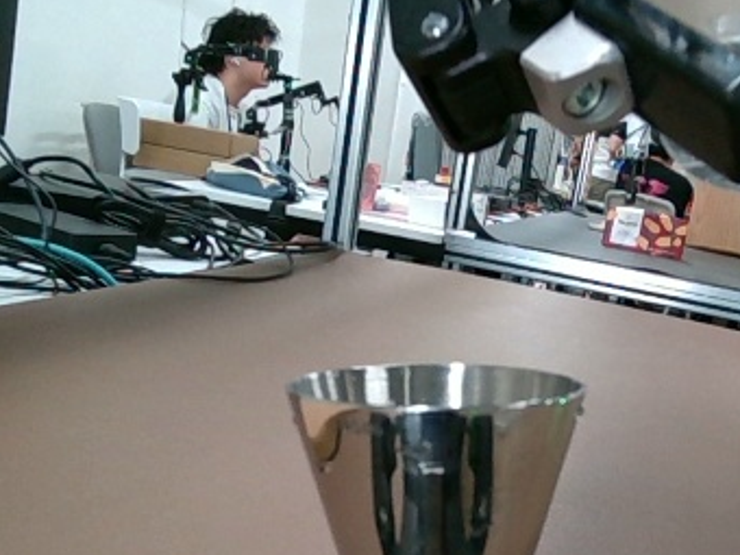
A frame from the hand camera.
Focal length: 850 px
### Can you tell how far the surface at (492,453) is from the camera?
11 centimeters

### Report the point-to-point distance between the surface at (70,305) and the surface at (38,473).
35 centimeters

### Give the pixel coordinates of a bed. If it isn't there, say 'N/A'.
N/A

